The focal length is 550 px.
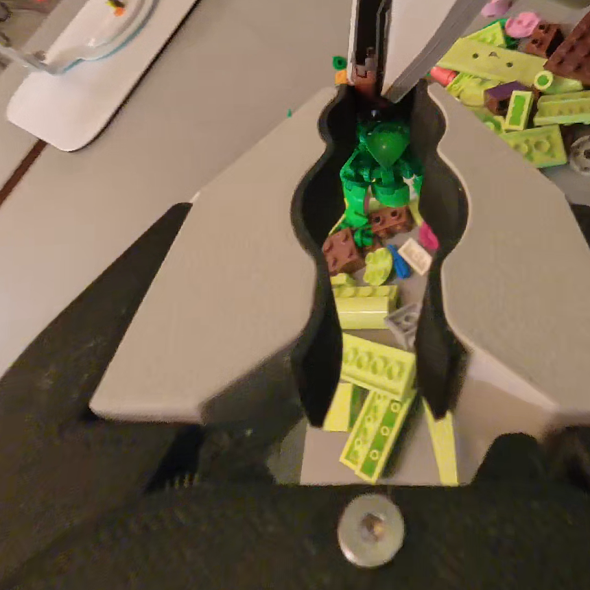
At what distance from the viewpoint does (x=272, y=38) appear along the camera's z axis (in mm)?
328

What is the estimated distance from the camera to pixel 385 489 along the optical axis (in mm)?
59

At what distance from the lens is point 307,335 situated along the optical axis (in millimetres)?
77

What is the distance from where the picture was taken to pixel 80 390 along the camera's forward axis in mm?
76
